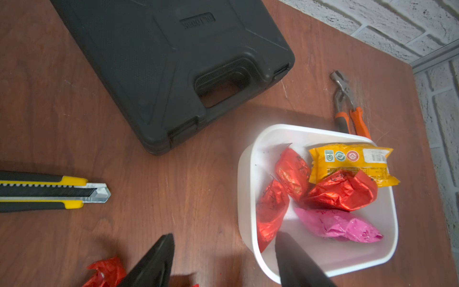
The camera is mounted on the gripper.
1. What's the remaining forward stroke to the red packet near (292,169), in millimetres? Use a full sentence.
Measured along the approach axis, the fingertips are short of the red packet near (292,169) by 138 mm.
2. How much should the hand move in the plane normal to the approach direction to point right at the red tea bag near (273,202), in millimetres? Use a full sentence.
The alignment correction needed for the red tea bag near (273,202) in the tool frame is 64 mm to the right and 73 mm down.
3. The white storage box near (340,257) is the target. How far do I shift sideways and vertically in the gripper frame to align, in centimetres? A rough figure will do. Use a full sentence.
The alignment correction needed for the white storage box near (340,257) in the gripper's frame is 15 cm to the right and 12 cm down.
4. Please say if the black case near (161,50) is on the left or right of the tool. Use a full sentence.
To line up with the black case near (161,50), the gripper must shift left.
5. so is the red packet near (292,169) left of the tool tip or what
no
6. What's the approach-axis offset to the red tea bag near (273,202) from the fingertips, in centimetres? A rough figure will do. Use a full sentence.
Only counting the approach direction, the red tea bag near (273,202) is forward of the fingertip plane by 10 cm.
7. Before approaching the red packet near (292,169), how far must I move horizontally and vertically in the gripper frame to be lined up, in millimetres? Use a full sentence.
The in-plane displacement from the gripper axis to the red packet near (292,169) amounts to 99 mm to the right and 50 mm down.
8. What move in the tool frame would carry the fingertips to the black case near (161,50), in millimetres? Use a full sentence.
In the end effector's own frame, reaching the black case near (161,50) takes a move of 68 mm to the left, 97 mm up and 131 mm forward.
